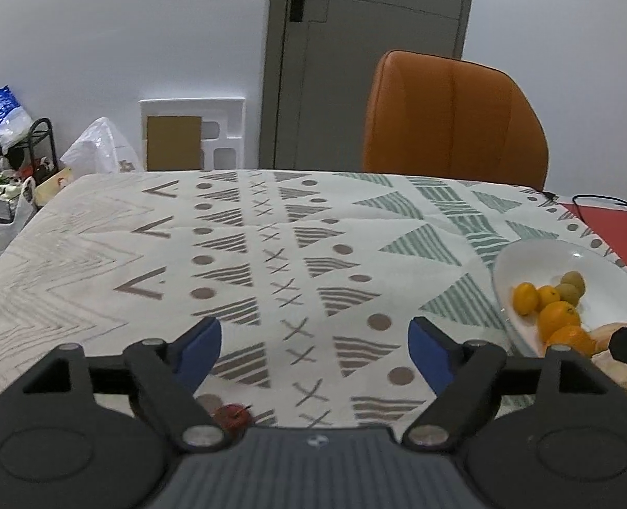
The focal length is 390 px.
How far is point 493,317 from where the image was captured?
0.296 metres

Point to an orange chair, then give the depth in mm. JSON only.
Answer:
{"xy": [454, 120], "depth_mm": 761}

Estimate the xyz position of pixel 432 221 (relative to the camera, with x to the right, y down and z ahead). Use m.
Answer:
(0.132, -0.036, 0.412)

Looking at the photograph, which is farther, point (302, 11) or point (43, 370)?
point (302, 11)

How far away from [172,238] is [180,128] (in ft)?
4.401

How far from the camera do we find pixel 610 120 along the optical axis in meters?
0.805

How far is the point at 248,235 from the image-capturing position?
361mm

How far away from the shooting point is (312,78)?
5.002 feet

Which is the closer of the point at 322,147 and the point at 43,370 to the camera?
the point at 43,370

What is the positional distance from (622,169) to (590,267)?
2.558ft

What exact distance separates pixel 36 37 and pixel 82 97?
0.391m

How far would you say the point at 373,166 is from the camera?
66.0 cm

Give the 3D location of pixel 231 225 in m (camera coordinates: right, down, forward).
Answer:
(-0.081, -0.028, 0.372)

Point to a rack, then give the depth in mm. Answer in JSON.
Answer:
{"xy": [33, 137], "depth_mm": 1341}

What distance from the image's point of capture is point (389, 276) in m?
0.323

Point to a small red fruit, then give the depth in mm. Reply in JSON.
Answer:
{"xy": [231, 415], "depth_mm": 193}

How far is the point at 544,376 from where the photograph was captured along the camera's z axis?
0.247 ft

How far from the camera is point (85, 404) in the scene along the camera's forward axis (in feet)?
0.206

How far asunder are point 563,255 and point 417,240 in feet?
0.517

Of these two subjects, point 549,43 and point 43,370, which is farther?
point 549,43
